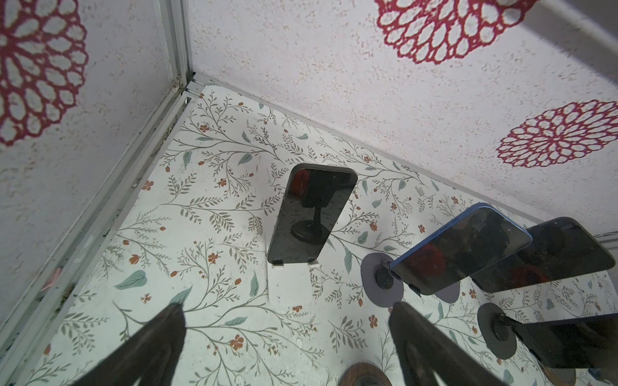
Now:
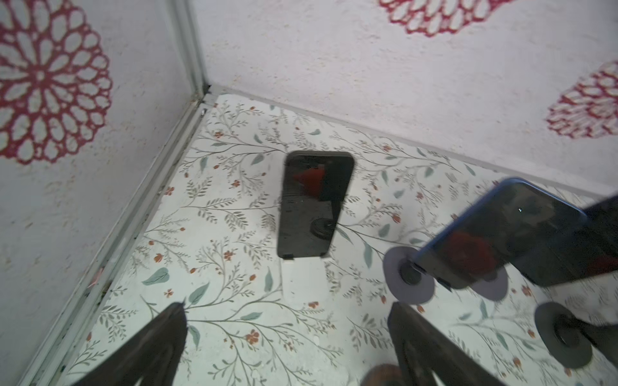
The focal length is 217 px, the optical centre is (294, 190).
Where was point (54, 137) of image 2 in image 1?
[13, 116]
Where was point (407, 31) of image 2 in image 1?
[398, 54]
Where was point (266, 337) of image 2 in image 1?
[250, 342]
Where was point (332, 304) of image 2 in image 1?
[314, 308]
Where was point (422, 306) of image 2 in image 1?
[393, 308]
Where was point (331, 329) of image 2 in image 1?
[313, 332]
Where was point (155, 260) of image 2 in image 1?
[131, 261]
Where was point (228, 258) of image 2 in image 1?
[212, 261]
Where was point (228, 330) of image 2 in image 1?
[211, 336]
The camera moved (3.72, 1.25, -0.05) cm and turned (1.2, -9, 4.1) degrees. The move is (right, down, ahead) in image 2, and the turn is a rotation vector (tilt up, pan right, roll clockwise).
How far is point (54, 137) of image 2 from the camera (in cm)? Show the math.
Same point in image 1: (13, 116)
Lens distortion: small
With the camera's turn undone = (13, 116) rotated by (-1.2, 9, -4.1) degrees = (87, 148)
Shift in x = 87 - 54 = 33 px
Pixels from centre = 87 - 294 = -207 px
Depth = (focal length * move right - pixels from centre * move ahead) / shift = (217 * 3.72 - (-207) * (-0.05)) / 33 = (807.24 - 10.35) / 33 = 796.89 / 33 = 24.1 cm
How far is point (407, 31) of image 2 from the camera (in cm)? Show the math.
Same point in image 1: (398, 54)
Lens distortion: small, but non-square pixels can throw off triangulation
Depth ≈ 32.6 cm
